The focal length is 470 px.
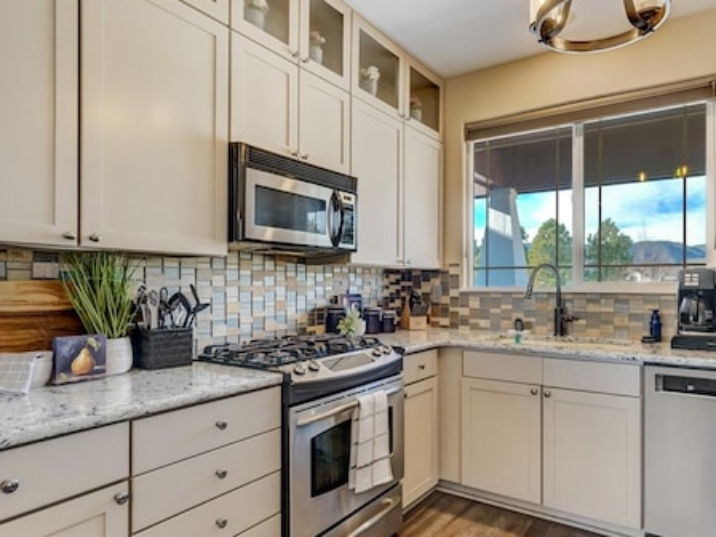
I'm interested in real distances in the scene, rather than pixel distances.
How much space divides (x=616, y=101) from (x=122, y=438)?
2937mm

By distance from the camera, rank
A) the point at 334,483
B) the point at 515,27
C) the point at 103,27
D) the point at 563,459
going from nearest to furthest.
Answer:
the point at 103,27
the point at 334,483
the point at 563,459
the point at 515,27

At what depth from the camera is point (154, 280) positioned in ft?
6.68

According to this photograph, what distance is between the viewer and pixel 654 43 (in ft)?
8.52

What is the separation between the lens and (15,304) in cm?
164

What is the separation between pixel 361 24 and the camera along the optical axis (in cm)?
267

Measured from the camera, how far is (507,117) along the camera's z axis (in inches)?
123

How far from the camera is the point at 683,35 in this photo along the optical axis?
2512mm

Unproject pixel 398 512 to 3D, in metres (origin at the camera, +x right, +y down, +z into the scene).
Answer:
(0.20, 1.19, 2.23)

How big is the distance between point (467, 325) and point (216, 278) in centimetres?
178

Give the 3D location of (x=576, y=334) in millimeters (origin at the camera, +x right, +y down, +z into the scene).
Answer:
(1346, 409, 2790)

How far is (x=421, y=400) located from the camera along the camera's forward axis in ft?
8.36

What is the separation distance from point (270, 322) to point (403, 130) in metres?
1.43

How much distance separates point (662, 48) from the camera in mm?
2573

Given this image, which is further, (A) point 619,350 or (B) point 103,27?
(A) point 619,350

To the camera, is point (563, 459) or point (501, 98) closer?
point (563, 459)

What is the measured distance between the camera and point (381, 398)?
2047mm

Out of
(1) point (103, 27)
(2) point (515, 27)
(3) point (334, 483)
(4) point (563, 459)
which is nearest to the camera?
(1) point (103, 27)

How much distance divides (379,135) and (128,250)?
5.14 ft

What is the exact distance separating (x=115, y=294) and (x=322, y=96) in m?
1.31

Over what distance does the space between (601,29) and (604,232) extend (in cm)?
115

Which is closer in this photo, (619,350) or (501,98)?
(619,350)

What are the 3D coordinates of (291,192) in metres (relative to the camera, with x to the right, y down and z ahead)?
(-0.28, -0.33, 2.11)
